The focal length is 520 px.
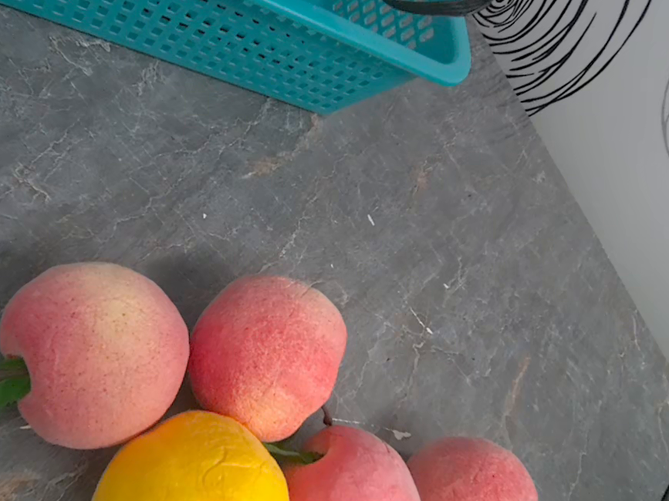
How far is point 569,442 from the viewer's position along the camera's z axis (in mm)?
460

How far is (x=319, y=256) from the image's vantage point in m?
0.362

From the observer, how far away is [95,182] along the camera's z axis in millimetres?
274

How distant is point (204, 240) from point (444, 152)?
0.944 ft

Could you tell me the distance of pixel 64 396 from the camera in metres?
0.172

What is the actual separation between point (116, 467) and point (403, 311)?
0.817ft

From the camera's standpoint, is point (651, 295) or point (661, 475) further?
point (651, 295)

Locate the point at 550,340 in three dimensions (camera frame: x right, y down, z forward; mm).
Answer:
(191, 79, 503)

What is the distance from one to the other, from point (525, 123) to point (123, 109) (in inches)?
19.28

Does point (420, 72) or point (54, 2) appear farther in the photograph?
point (420, 72)

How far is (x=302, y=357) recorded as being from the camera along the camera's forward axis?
226 mm

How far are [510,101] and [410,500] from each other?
518 mm

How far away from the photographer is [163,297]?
0.211 metres

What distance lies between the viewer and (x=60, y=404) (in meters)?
0.172

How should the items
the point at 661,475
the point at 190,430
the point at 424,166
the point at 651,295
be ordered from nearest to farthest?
the point at 190,430
the point at 424,166
the point at 661,475
the point at 651,295

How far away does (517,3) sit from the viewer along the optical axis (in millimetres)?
705

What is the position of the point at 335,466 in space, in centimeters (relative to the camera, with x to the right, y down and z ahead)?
(-0.1, 9.3, 23.4)

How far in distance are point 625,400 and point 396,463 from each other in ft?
1.273

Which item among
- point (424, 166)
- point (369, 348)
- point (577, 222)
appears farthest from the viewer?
point (577, 222)

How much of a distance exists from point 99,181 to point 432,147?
12.64 inches

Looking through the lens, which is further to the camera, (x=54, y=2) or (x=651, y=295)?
(x=651, y=295)

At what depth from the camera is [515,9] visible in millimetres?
709

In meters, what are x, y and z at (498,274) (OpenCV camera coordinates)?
(0.141, 0.022, 0.492)
